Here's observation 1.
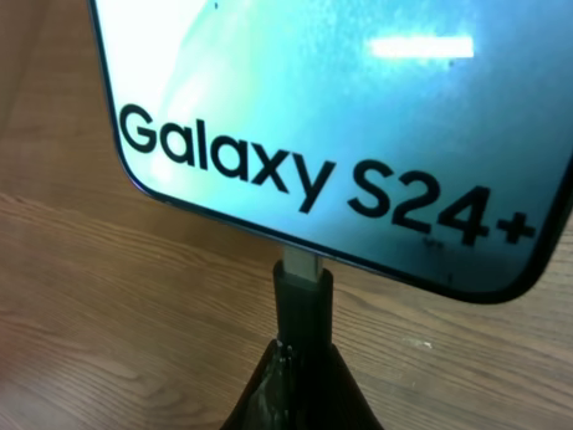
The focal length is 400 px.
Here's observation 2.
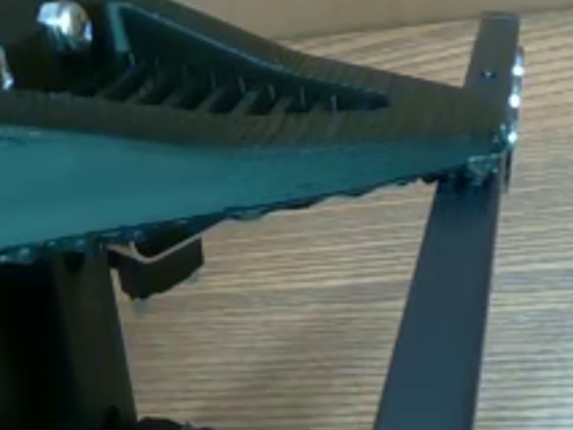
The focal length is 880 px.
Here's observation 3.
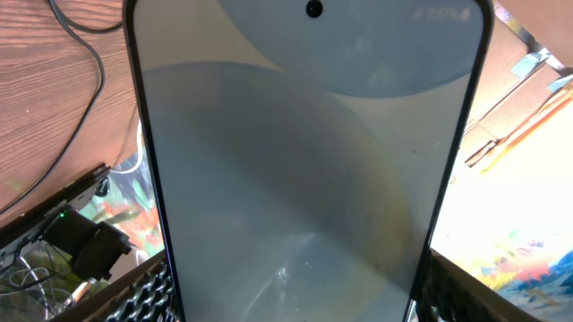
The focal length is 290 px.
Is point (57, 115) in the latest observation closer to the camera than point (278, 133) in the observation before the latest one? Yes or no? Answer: No.
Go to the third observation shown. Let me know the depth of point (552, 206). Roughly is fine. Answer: 92 cm.
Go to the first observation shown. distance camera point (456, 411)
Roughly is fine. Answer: 33 cm.
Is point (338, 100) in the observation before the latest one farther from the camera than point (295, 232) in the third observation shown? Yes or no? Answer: Yes.
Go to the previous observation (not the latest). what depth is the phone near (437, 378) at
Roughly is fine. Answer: 8 cm.
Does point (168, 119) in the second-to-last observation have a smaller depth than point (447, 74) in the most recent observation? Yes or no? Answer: No.
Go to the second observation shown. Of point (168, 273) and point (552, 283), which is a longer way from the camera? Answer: Point (552, 283).
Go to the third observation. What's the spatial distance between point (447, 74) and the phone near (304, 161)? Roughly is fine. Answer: 4 cm.
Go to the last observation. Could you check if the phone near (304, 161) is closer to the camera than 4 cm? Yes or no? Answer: No.
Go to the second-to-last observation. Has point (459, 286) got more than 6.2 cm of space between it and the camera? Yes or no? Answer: Yes.
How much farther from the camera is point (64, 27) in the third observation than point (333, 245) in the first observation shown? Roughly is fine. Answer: 23 cm.
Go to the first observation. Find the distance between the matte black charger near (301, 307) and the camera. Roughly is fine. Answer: 8 cm.
